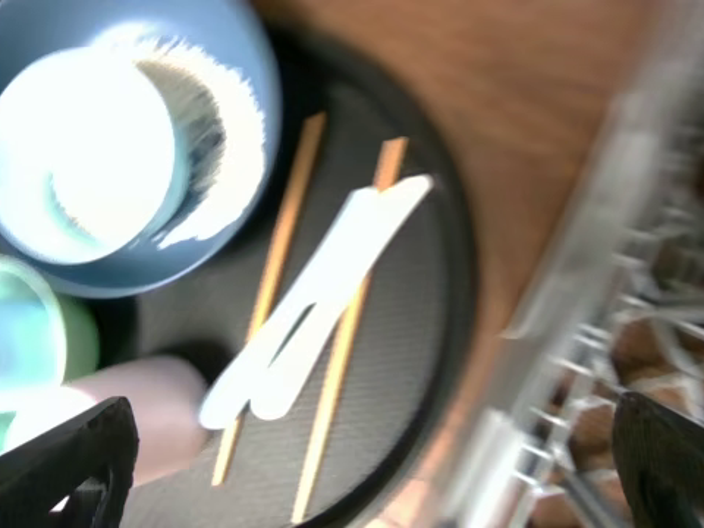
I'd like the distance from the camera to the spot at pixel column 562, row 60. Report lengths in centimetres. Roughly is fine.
About 29 cm.
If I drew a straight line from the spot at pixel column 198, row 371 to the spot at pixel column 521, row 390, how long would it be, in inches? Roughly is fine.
About 8 in.
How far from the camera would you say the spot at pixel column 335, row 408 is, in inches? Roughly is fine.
About 11 in.
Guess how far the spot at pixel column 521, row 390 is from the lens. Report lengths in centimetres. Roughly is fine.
About 21 cm.
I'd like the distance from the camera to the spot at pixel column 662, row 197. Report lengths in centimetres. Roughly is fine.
About 26 cm.
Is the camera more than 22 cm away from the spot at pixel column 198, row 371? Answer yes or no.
Yes.
